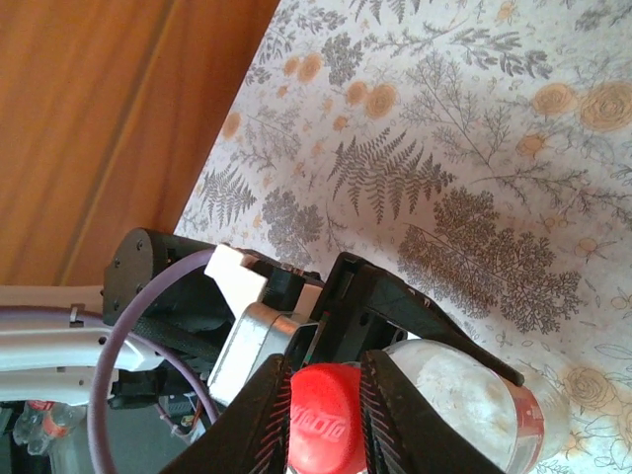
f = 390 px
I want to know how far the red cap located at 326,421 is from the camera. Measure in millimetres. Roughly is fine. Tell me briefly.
99 millimetres from the camera.

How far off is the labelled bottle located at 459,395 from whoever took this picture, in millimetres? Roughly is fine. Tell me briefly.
Somewhere near 146 millimetres.

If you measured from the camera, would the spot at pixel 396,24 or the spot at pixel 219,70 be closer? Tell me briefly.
the spot at pixel 396,24

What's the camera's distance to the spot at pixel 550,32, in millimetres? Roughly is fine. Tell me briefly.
319 millimetres, roughly.

